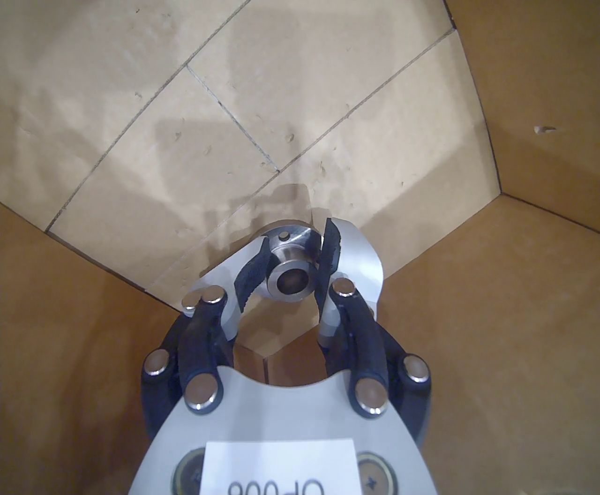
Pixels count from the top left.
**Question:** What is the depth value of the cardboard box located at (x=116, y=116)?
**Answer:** Approximately 9.8 cm.

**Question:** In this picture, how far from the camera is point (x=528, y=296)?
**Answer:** Approximately 10.6 cm.

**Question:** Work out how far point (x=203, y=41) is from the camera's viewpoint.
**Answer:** Approximately 9.1 cm.

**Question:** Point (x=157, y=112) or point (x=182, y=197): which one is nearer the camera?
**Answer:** Point (x=157, y=112).

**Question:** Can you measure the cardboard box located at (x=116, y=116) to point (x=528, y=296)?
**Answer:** Approximately 22.0 cm.

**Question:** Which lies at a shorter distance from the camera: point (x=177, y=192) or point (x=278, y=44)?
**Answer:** Point (x=278, y=44).

